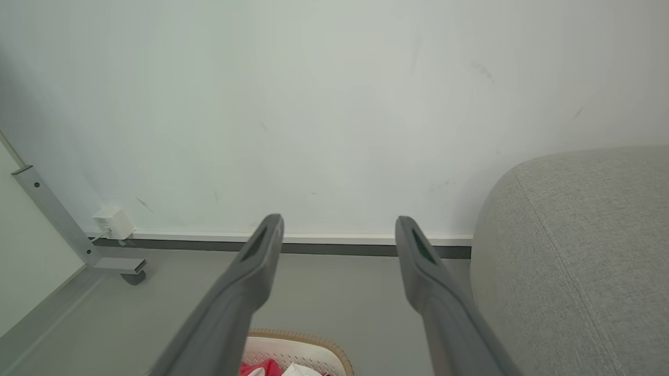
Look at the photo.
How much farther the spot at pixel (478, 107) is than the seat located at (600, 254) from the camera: 27.3 cm.
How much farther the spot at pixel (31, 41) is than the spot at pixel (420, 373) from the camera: 16.9 cm.
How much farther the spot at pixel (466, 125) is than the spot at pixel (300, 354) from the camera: 8.9 cm.
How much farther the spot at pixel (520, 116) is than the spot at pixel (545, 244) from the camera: 21.9 cm.
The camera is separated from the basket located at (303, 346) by 42.9 cm.
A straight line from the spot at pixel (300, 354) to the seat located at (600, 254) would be 41.3 cm long.
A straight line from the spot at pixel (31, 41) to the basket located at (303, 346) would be 91.1 cm long.
